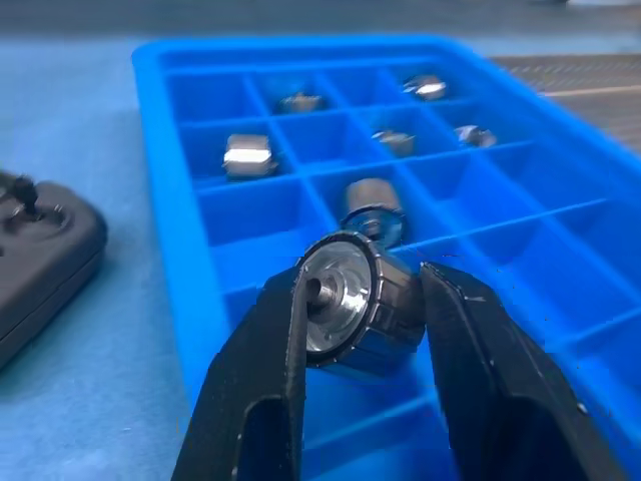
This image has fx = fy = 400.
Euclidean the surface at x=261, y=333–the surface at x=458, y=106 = 25.0 cm
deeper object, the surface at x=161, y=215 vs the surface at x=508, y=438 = the surface at x=161, y=215
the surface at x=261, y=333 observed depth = 6.9 cm
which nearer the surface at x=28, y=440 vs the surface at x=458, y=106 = the surface at x=28, y=440
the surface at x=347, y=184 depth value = 19.9 cm
